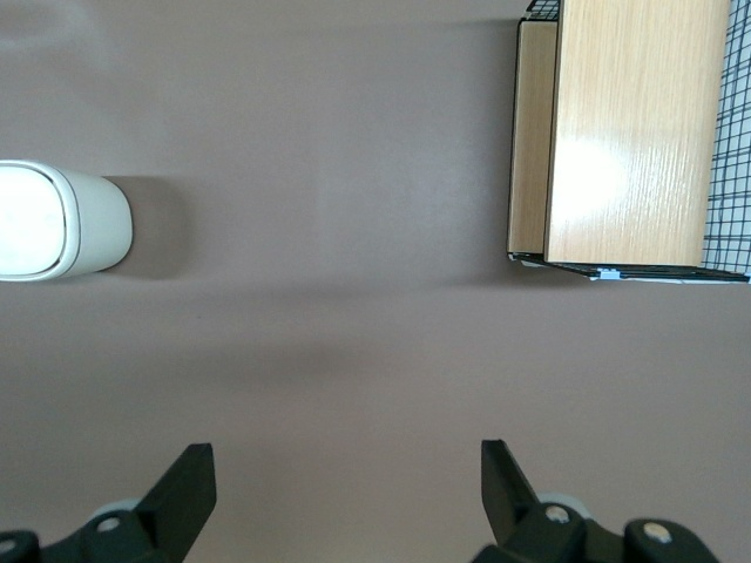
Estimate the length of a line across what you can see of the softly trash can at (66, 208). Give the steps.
Actual span: about 11.8 cm
Edges: (66, 169), (66, 276)
Span in pixels = 276 - 169 = 107 px
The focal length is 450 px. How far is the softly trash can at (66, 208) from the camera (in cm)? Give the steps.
Depth = focal length * actual span / span in pixels = 450 * 11.8 / 107 = 49.6 cm
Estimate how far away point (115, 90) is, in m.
0.589
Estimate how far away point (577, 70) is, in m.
0.438
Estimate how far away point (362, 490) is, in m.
0.655
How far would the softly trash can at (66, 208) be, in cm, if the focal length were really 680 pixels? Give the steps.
Depth = focal length * actual span / span in pixels = 680 * 11.8 / 107 = 75.0 cm
